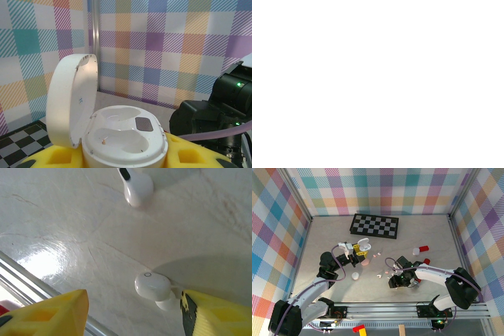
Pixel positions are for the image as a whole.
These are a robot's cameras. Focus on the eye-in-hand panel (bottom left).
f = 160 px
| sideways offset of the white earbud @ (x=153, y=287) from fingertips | right 11 mm |
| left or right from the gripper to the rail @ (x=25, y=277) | left |
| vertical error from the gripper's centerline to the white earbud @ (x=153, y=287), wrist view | up 4 mm |
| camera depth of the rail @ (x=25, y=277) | 202 mm |
